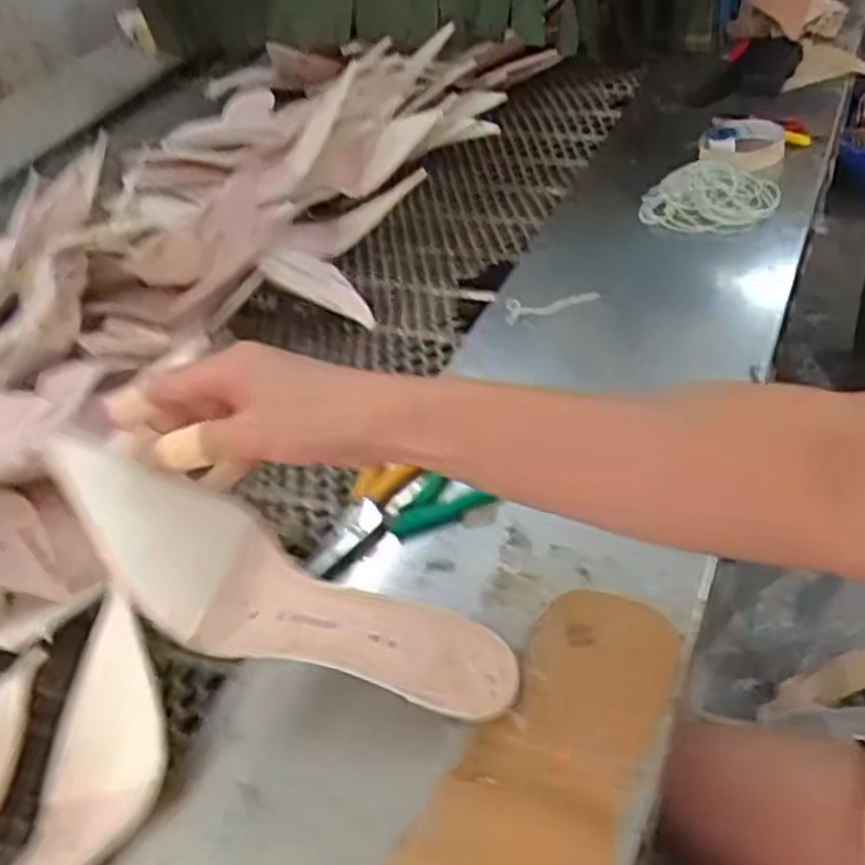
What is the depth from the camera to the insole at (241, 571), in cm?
40.9
